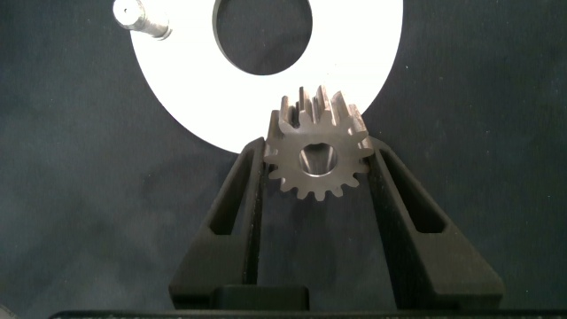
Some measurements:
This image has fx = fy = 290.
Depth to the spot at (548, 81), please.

That's 5.8 inches.

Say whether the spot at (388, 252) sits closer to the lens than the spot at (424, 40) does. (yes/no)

yes

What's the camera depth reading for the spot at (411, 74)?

It's about 6.0 inches away.

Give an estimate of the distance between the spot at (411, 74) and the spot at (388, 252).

About 4.0 inches.

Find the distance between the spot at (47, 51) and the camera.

It's about 6.5 inches away.

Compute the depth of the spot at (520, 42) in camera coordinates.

Approximately 5.7 inches.

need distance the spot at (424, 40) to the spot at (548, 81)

~2.7 inches

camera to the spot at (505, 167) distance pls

The camera is 6.3 inches from the spot at (505, 167).

